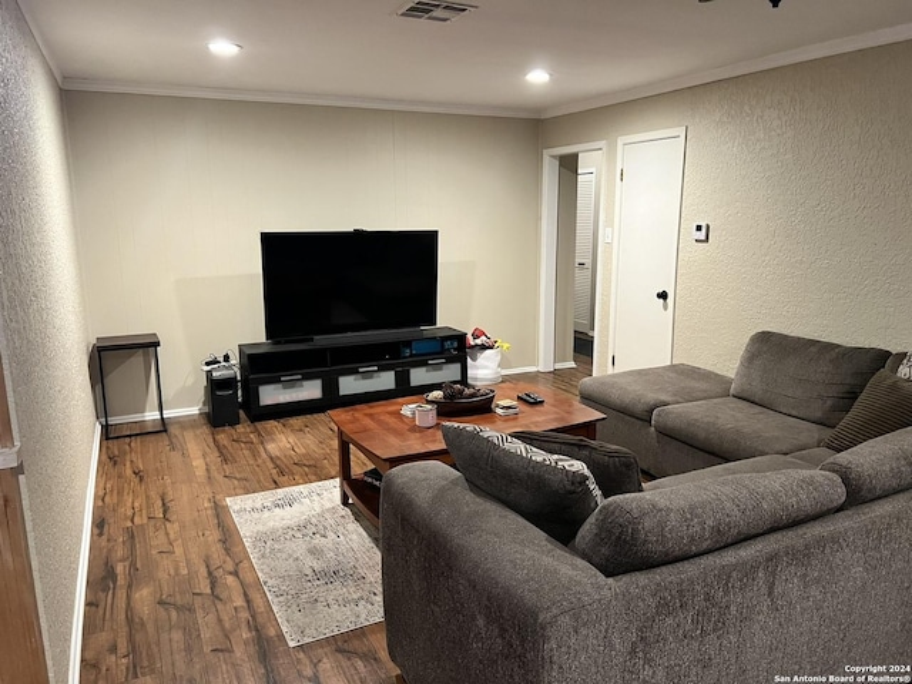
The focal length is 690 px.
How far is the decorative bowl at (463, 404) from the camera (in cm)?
343.4
